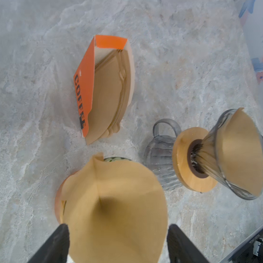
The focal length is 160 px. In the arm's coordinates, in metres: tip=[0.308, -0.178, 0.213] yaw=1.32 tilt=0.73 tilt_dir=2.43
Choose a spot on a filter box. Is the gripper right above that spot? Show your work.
Filter box: pixel (85, 80)
Where the gripper would land: (90, 206)
Error right in the image ~ 0.001 m
Error up in the image ~ 0.162 m
Image right, in the arm's axes = (cos(yaw), sin(yaw)) = (cos(1.32), sin(1.32)) = (0.248, 0.969)
Image up, in the arm's axes = (-sin(yaw), cos(yaw)) = (-0.969, 0.248)
Move = error right * image right + error up * image up = 0.001 * (0.248, 0.969) + 0.162 * (-0.969, 0.248) = (-0.157, 0.041) m
Target = tip + move = (0.308, -0.178) + (-0.157, 0.041) = (0.151, -0.137) m
Length of the move = sqrt((-0.157)**2 + 0.041**2) = 0.162 m
Lined up (within 0.02 m)? 0.162 >= 0.02, so no
